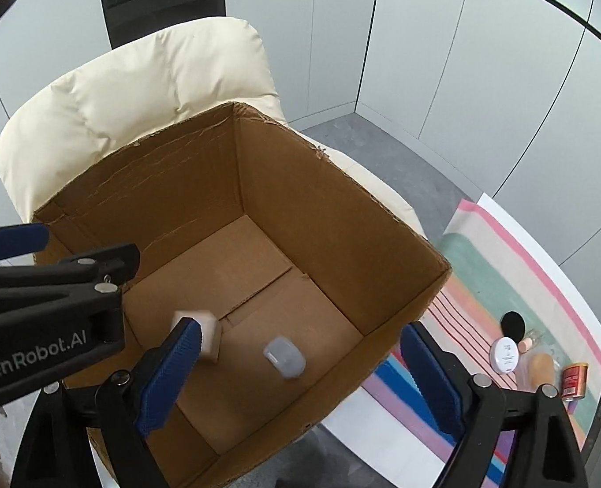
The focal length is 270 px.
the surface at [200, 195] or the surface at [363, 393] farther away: The surface at [200, 195]
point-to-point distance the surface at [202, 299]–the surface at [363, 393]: 0.258 m
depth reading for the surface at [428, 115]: 1.084 m
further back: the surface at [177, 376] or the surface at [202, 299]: The surface at [202, 299]
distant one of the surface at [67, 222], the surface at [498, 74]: The surface at [498, 74]
